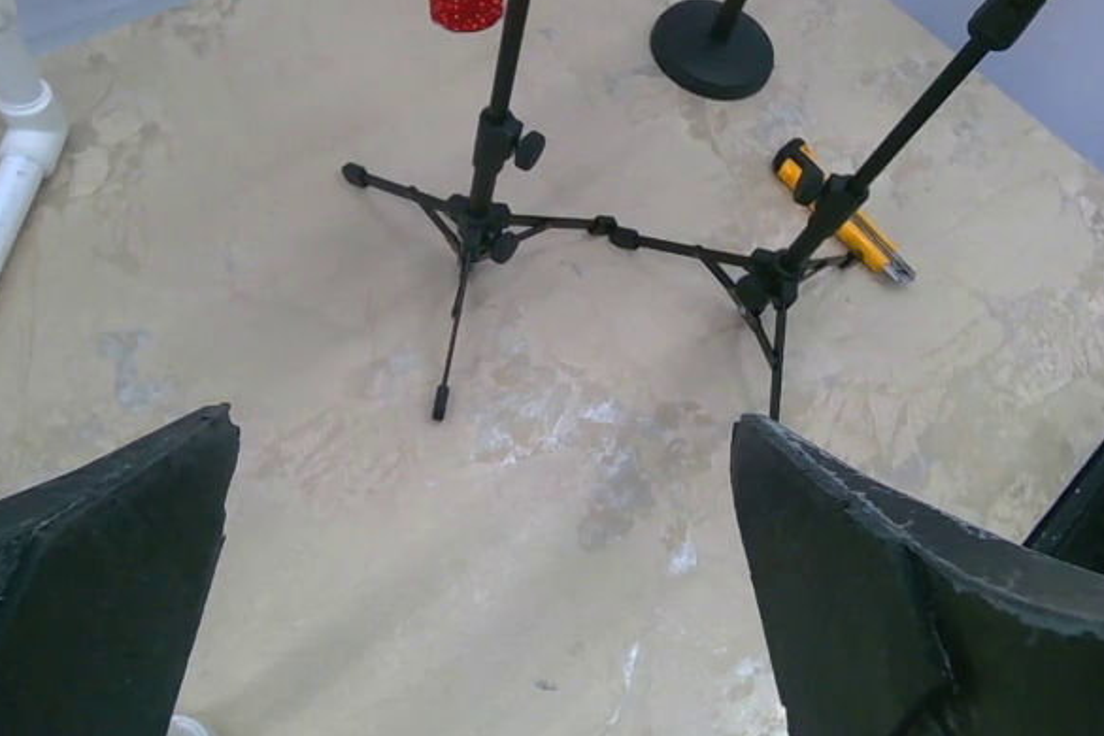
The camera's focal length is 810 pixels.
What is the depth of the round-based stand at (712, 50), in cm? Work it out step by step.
Actual size ≈ 10.7 cm
Edges: (653, 26), (769, 73)
Size in the image = √((769 − 653)² + (73 − 26)²) = 125 px
Distance from the camera = focal length × actual size / size in the image = 810 × 10.7 / 125 = 69.3 cm
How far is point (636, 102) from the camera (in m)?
0.673
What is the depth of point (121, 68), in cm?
60.3
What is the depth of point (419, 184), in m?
0.596
